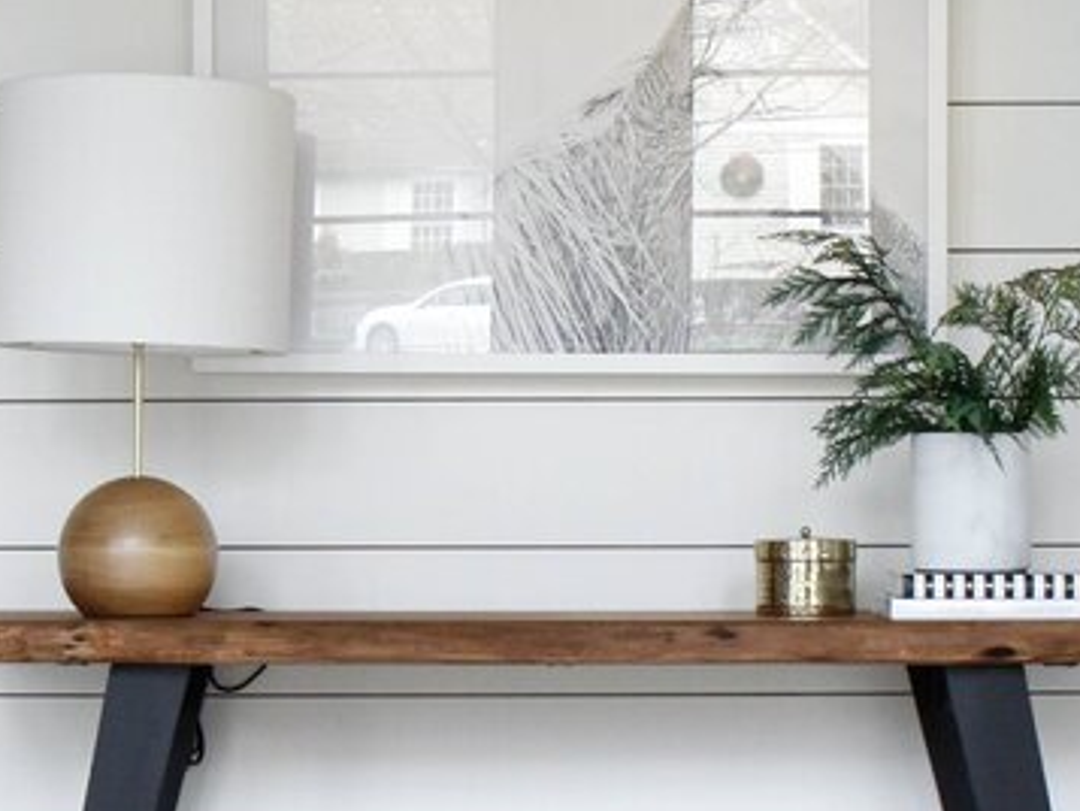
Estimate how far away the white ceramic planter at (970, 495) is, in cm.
316.2
